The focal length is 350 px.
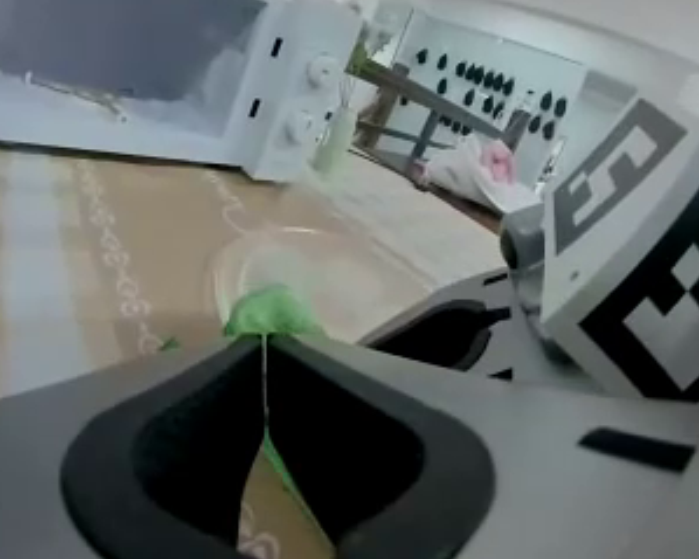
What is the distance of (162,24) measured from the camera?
35.2 cm

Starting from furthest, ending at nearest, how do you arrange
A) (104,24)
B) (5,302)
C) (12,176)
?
(104,24) → (12,176) → (5,302)

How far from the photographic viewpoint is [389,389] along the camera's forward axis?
86 millimetres

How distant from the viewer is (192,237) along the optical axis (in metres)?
0.289

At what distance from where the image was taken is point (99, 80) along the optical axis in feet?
1.176

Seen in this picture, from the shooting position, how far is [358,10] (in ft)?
1.554

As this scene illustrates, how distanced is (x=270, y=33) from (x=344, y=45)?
0.096 meters

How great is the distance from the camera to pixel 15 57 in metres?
0.254

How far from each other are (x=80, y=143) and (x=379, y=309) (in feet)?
1.112

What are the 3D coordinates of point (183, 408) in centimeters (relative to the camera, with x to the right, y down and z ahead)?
(-3.5, 3.0, 7.5)

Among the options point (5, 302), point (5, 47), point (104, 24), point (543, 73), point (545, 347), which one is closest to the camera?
point (545, 347)

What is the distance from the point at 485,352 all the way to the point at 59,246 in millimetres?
262

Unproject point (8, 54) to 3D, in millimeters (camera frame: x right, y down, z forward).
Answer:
(-423, -255, 244)

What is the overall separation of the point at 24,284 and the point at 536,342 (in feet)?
0.854

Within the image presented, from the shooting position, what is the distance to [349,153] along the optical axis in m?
0.866

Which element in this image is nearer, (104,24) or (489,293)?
(489,293)

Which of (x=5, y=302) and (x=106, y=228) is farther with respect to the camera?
(x=106, y=228)

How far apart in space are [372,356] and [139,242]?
0.745 feet

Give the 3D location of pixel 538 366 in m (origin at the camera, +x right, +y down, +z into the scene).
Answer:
(0.064, 0.032, 0.124)

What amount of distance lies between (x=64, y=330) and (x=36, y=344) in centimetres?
1.8

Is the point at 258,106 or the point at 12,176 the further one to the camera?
the point at 258,106

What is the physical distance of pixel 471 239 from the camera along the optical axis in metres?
0.677

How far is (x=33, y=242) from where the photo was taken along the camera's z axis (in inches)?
7.29
